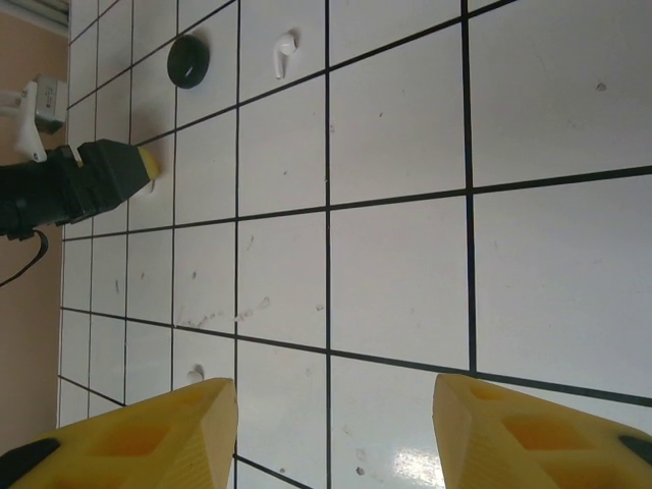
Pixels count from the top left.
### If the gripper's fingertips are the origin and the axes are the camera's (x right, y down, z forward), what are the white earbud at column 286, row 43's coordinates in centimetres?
(-3.2, -19.4, 21.7)

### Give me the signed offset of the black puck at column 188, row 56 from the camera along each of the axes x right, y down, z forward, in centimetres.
(-12.9, -18.1, 37.6)

